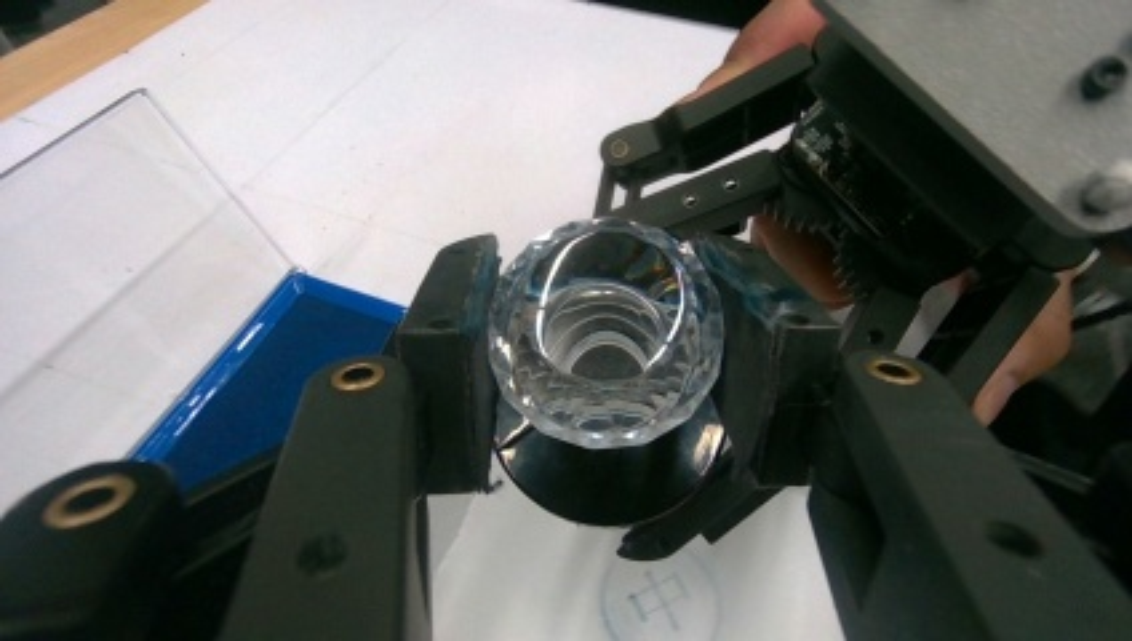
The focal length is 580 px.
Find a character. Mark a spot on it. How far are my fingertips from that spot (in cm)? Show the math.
Where the fingertips would meet: at (592, 296), depth ≈ 10.8 cm
Character: at (666, 602), depth ≈ 19.2 cm
Forward = object depth - fingertip depth = 19.2 - 10.8 = 8.4 cm
Right of the fingertips ≈ 2.8 cm
Down from the fingertips ≈ 9.8 cm
Total distance = √(forward² + right² + down²) = √(8.4² + 2.8² + 9.8²) = 13.2 cm
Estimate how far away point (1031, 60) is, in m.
0.074
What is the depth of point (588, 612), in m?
0.188
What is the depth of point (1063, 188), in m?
0.073
